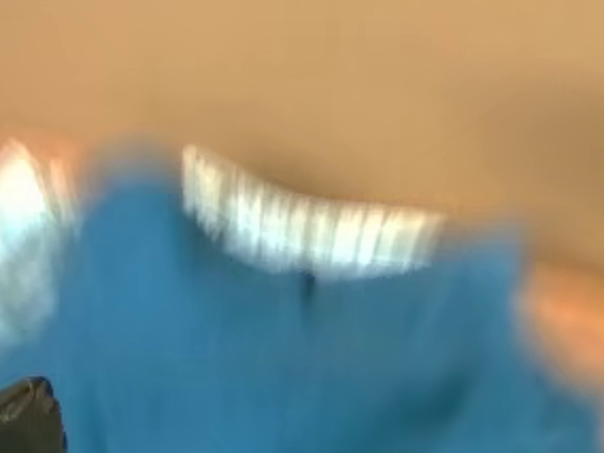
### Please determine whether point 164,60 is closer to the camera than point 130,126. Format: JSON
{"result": true}

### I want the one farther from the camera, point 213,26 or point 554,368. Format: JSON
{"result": "point 213,26"}

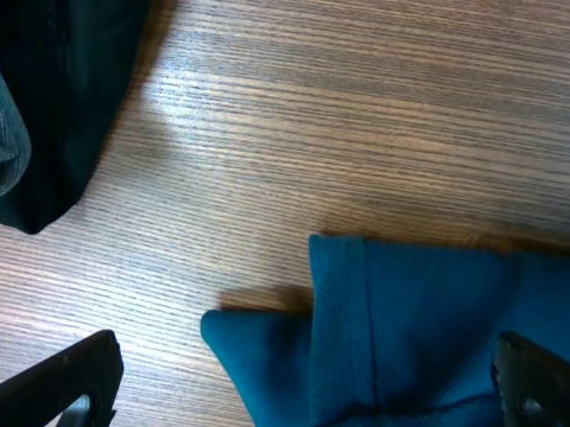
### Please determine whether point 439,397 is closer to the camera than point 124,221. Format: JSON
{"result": true}

